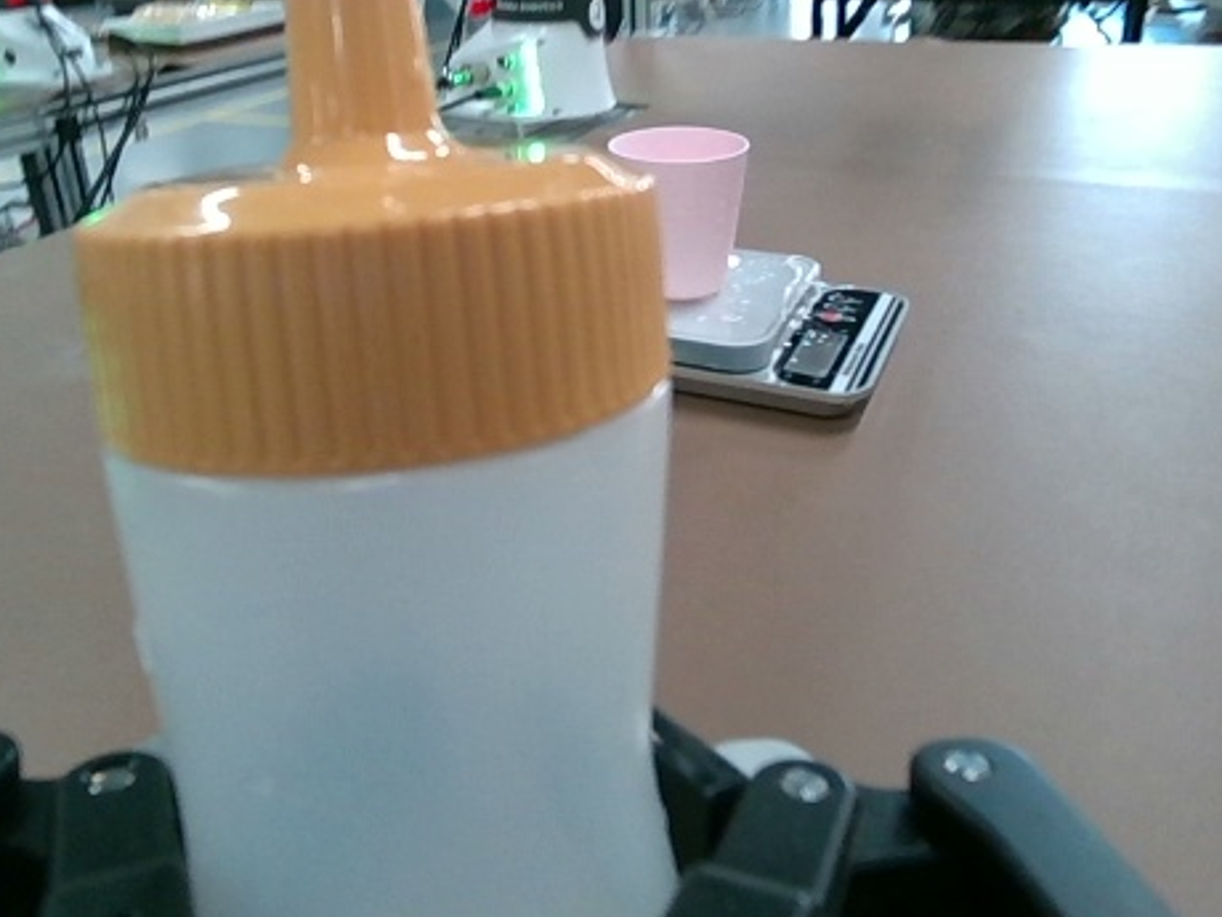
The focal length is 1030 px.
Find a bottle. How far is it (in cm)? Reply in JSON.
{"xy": [383, 357], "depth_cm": 7.5}
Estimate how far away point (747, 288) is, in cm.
59.0
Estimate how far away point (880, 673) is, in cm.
35.4
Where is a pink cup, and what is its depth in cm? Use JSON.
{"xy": [697, 163], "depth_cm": 52.6}
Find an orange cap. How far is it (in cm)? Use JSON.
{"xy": [407, 301], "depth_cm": 7.4}
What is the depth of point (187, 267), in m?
0.07
